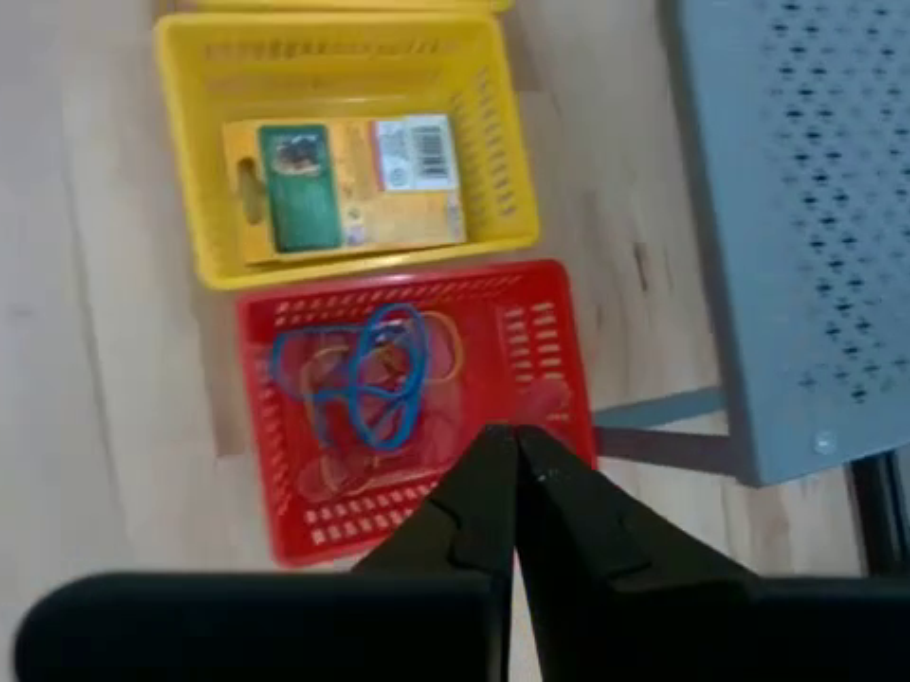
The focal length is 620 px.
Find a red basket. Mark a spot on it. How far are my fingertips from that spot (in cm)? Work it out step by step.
Where the fingertips would meet: pixel (515, 448), depth ≈ 10.9 cm
Red basket: pixel (503, 304), depth ≈ 33.5 cm
Ahead = object depth - fingertip depth = 33.5 - 10.9 = 22.6 cm
Right of the fingertips ≈ 1.5 cm
Down from the fingertips ≈ -4.0 cm
Total distance = sqrt(ahead^2 + right^2 + down^2) = sqrt(22.6^2 + 1.5^2 + (-4.0)^2) = 23.0 cm
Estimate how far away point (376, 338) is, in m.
0.302
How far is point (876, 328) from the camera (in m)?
0.227
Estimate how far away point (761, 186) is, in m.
0.213
